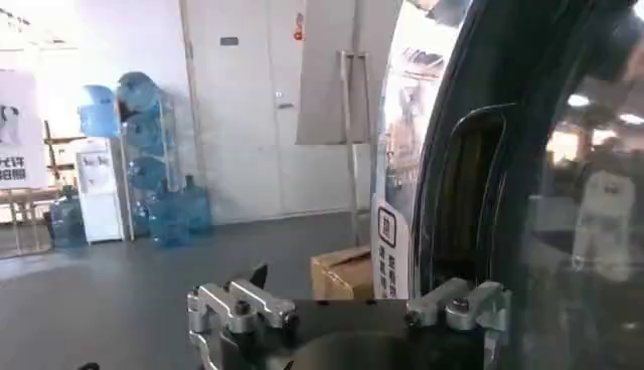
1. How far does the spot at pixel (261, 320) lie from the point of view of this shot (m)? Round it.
0.14 m
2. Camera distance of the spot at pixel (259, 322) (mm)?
142 mm
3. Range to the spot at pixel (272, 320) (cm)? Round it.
14 cm
